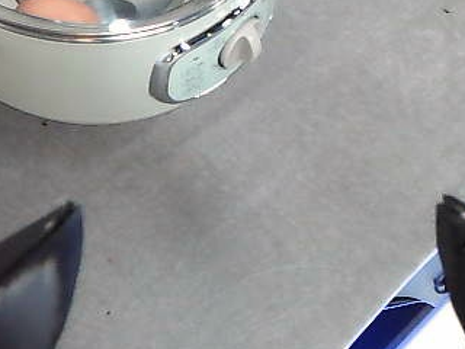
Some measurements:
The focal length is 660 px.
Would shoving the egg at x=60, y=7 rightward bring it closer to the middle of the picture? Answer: yes
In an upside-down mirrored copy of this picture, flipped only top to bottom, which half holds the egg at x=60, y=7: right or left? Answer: left
